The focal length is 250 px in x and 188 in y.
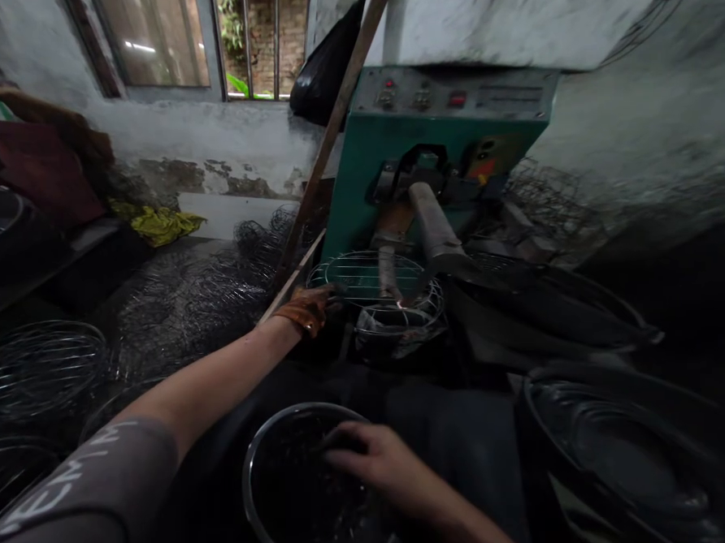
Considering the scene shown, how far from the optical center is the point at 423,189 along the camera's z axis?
1.695ft

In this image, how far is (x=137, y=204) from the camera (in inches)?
51.58

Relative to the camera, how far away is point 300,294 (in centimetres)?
38.9

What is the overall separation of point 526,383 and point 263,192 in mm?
1445

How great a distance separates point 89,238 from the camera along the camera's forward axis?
0.817 meters

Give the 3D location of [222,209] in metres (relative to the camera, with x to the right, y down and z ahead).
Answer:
(-0.835, -0.509, 1.362)

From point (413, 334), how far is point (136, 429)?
0.901m

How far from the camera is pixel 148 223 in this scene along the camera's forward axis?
116.6 centimetres

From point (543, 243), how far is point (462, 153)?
279 mm

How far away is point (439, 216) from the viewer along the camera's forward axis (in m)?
0.421

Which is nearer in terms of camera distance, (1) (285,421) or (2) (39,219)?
(1) (285,421)

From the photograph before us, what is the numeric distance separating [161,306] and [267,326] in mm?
1021

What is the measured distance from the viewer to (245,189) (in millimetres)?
1306

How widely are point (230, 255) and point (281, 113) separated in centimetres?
97.8

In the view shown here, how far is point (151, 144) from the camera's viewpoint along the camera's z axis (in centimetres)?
103.3

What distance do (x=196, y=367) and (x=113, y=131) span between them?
1.650m

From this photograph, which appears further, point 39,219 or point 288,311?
point 39,219

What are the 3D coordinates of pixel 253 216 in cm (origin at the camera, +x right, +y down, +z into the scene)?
(-63.2, -44.0, 137.6)

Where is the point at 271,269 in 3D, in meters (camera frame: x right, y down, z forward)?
(-0.355, -0.007, 0.950)

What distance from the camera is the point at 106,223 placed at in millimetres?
945
